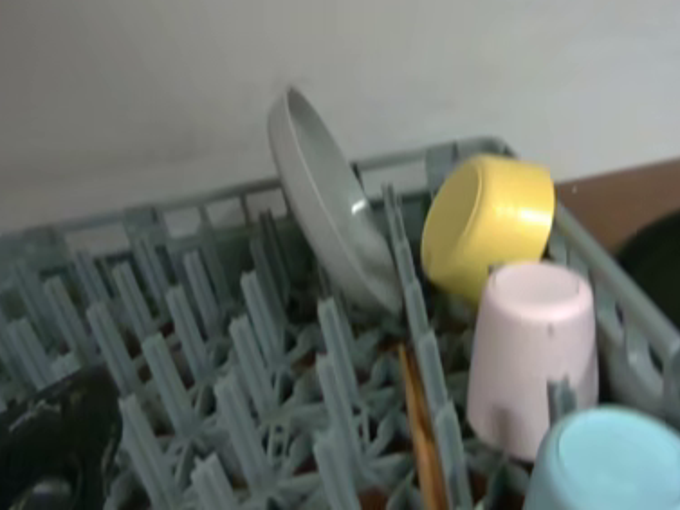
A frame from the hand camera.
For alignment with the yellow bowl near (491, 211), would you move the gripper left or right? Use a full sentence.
Relative to the end effector, the yellow bowl near (491, 211) falls on the right.
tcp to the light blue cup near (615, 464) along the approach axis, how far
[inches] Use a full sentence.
Along where the gripper points, the separation between its tips and the light blue cup near (615, 464) is 2.6in.
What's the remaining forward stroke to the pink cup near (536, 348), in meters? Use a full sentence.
Moving straight along its axis, the tool tip reaches the level of the pink cup near (536, 348) after 0.151m.
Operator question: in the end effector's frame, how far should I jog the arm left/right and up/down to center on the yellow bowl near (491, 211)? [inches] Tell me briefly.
Move the gripper 2.2in to the right and 4.4in down.
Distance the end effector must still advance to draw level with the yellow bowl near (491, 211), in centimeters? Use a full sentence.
The approach-axis offset between the TCP and the yellow bowl near (491, 211) is 26.7cm.
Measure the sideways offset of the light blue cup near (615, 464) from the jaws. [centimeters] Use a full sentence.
Compared with the fingertips, the light blue cup near (615, 464) sits off to the side by 7.2cm to the right.
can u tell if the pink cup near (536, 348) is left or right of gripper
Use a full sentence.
To reach the pink cup near (536, 348), the hand has to go right.
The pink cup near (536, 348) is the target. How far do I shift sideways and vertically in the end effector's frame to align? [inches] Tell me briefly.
You'd move 2.5in to the right and 4.9in down.
